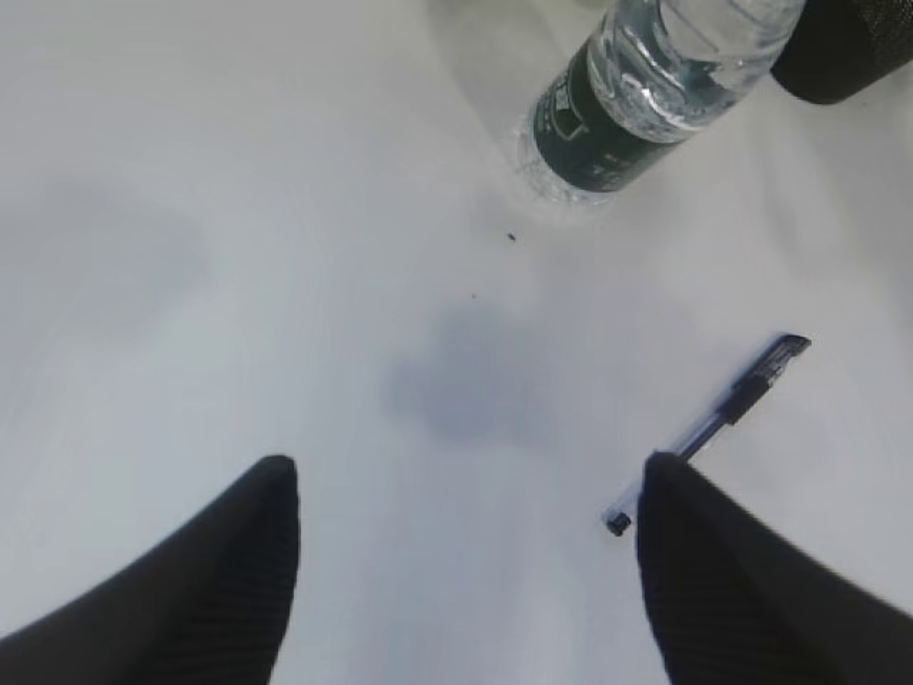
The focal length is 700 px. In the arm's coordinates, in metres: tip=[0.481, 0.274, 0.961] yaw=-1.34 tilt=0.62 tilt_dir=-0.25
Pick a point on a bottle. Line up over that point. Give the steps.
Bottle: at (664, 64)
Spot straight below the gripper: (321, 467)
Offset right in the image ≈ 0.098 m
Offset up in the image ≈ 0.140 m
Image right, in the arm's axes = (cos(yaw), sin(yaw)) = (cos(-1.34), sin(-1.34)) = (0.229, -0.973)
Image up, in the arm's axes = (-sin(yaw), cos(yaw)) = (0.973, 0.229)
Move = offset right × image right + offset up × image up = 0.098 × (0.229, -0.973) + 0.140 × (0.973, 0.229) = (0.159, -0.063) m
Target = tip + move = (0.481, 0.274) + (0.159, -0.063) = (0.640, 0.211) m
Length of the move = √(0.159² + (-0.063)²) = 0.171 m
Lined up before moving (within 0.02 m)? 0.171 ≥ 0.02, so no
